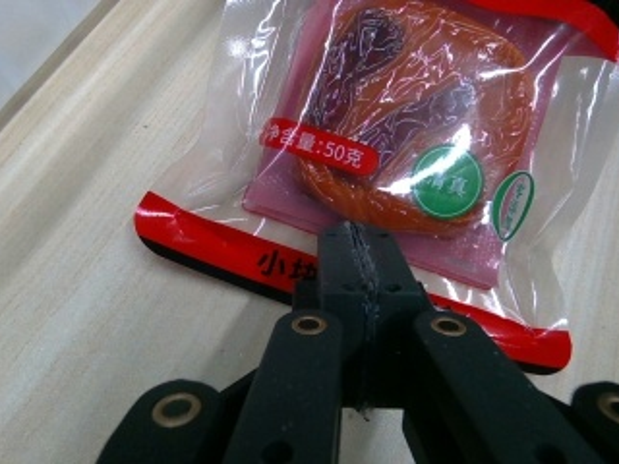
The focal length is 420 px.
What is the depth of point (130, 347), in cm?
10.2
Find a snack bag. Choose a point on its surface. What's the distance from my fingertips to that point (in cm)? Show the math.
Where the fingertips would meet: pixel (351, 260), depth ≈ 11.4 cm
Snack bag: pixel (412, 116), depth ≈ 8.9 cm
Forward = object depth - fingertip depth = 8.9 - 11.4 = -2.5 cm
Right of the fingertips ≈ 1.1 cm
Down from the fingertips ≈ -3.2 cm
Total distance = √(forward² + right² + down²) = √((-2.5)² + 1.1² + (-3.2)²) = 4.2 cm
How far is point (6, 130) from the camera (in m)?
0.12
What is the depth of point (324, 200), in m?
0.09
